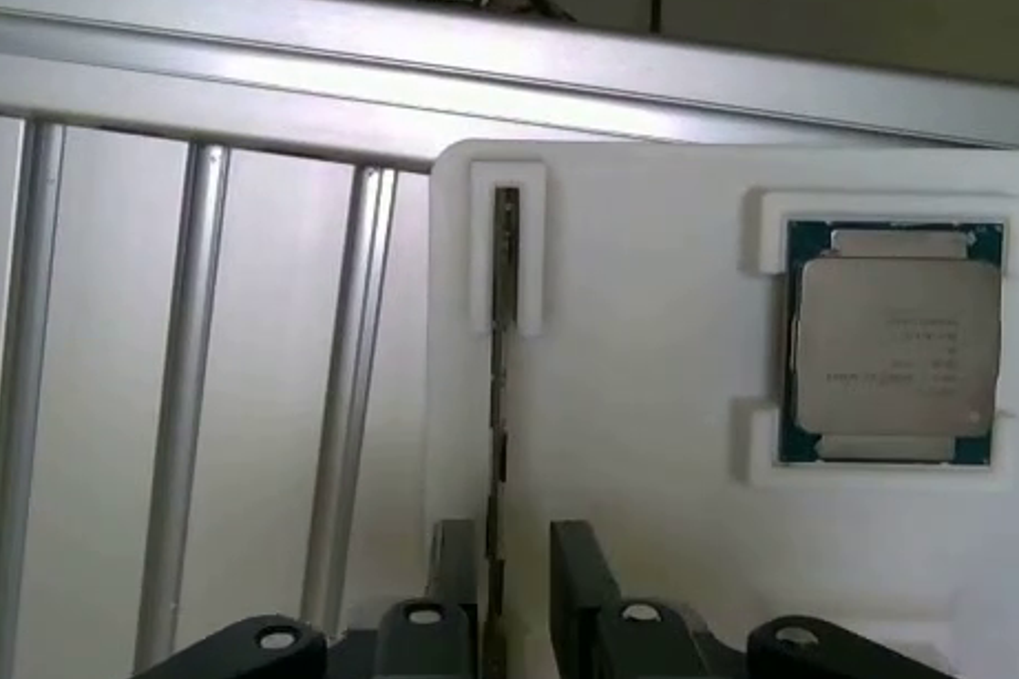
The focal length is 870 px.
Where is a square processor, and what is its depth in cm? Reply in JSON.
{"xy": [891, 301], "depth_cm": 18.1}
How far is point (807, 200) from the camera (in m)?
0.18
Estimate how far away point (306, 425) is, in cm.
20.7
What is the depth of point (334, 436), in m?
0.21
